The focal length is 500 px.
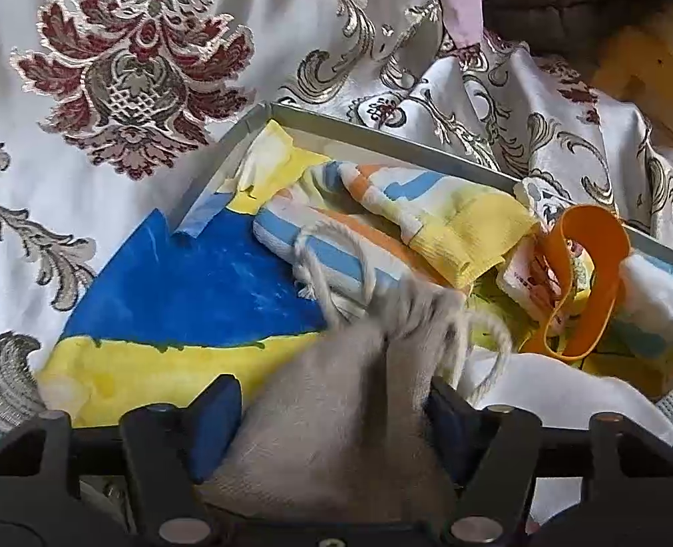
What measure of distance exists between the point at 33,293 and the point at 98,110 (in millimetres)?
148

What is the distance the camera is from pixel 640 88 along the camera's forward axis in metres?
0.475

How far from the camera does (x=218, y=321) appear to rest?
228 mm

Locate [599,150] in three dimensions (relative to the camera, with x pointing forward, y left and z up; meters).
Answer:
(0.384, -0.230, 0.107)

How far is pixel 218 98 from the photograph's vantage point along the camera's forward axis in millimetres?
331

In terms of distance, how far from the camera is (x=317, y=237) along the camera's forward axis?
10.23 inches

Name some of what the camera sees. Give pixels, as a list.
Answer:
- beige drawstring pouch (347,408)

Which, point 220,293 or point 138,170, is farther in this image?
point 138,170

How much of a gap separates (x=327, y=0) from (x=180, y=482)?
0.367m

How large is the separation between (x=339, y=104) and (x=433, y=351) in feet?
0.903

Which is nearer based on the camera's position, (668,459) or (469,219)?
(668,459)

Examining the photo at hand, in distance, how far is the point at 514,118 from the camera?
424 millimetres

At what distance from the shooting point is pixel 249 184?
278mm

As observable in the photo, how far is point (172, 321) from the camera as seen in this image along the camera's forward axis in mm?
210

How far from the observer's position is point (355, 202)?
0.280 m

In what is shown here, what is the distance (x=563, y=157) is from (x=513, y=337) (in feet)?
0.637

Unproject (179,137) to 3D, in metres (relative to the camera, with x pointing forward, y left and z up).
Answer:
(0.313, 0.104, 0.091)

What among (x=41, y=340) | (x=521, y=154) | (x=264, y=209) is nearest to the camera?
(x=41, y=340)
